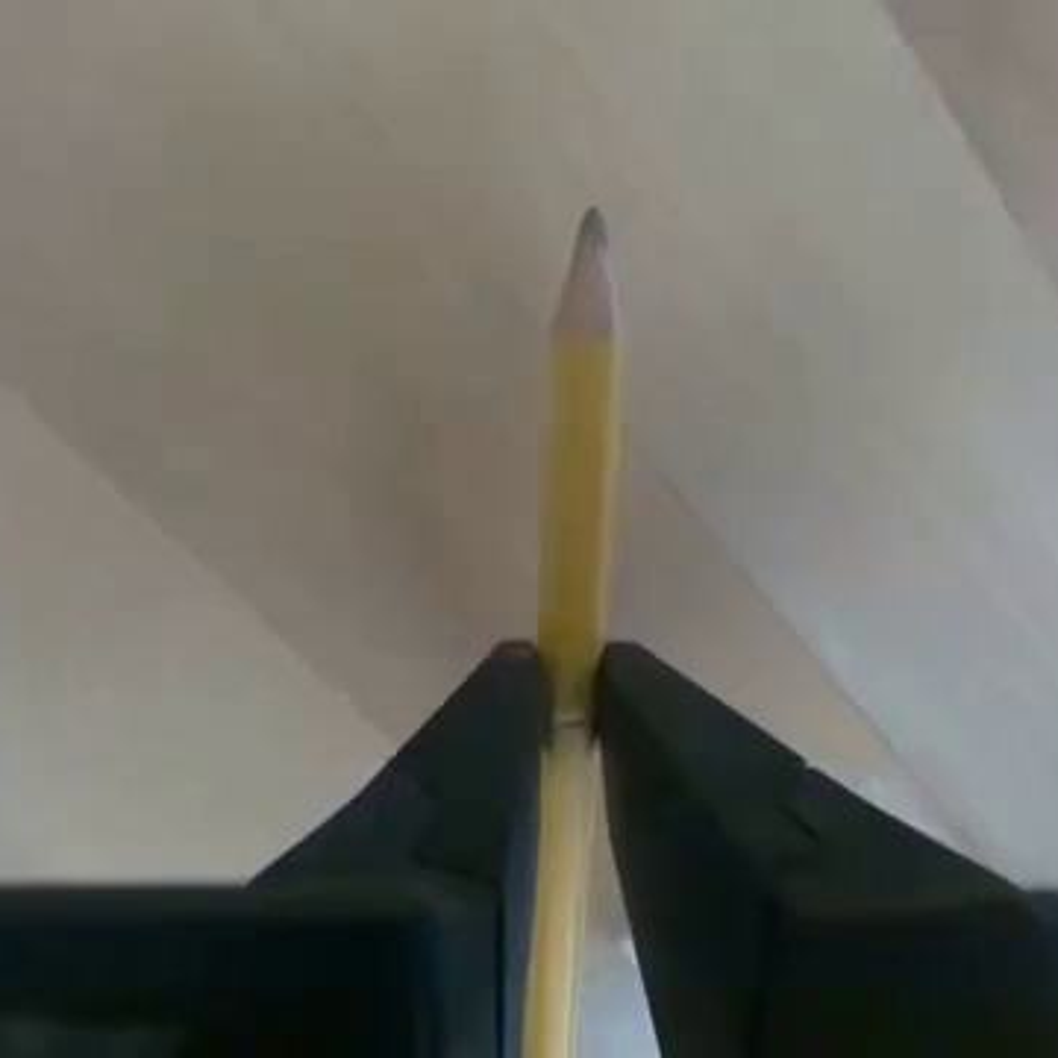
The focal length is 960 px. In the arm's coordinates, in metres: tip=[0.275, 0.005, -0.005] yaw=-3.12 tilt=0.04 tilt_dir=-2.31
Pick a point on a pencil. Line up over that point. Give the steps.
Pencil: at (577, 442)
Where the gripper would land: (574, 658)
Gap right in the picture ~ 0.000 m
Gap up in the picture ~ 0.028 m
Picture right, in the arm's axes = (cos(yaw), sin(yaw)) = (cos(-3.12), sin(-3.12)) = (-1.000, -0.022)
Picture up, in the arm's axes = (-sin(yaw), cos(yaw)) = (0.022, -1.000)
Move = gap right * picture right + gap up * picture up = 0.000 * (-1.000, -0.022) + 0.028 * (0.022, -1.000) = (0.001, -0.028) m
Goal = tip + move = (0.275, 0.005) + (0.001, -0.028) = (0.276, -0.023) m
Distance to move = sqrt(0.001**2 + (-0.028)**2) = 0.028 m
Lined up to begin with (within 0.02 m)? 0.028 >= 0.02, so no
